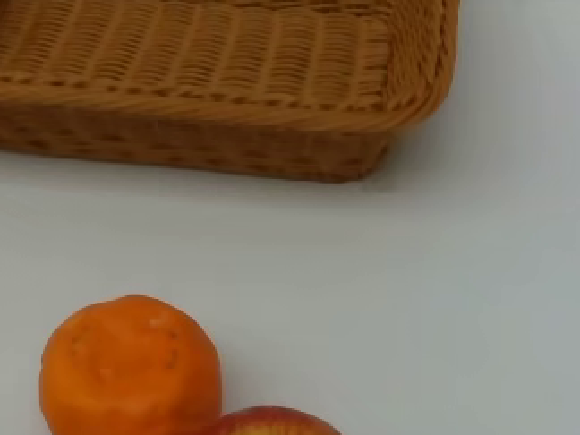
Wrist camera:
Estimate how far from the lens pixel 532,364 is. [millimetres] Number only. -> 469
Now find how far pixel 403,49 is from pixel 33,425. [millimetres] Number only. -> 287
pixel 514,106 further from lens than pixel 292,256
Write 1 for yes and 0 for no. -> 1
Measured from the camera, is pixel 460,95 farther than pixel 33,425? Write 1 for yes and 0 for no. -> 1
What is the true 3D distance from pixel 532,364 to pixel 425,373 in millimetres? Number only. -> 47
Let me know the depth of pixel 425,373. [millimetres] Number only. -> 466
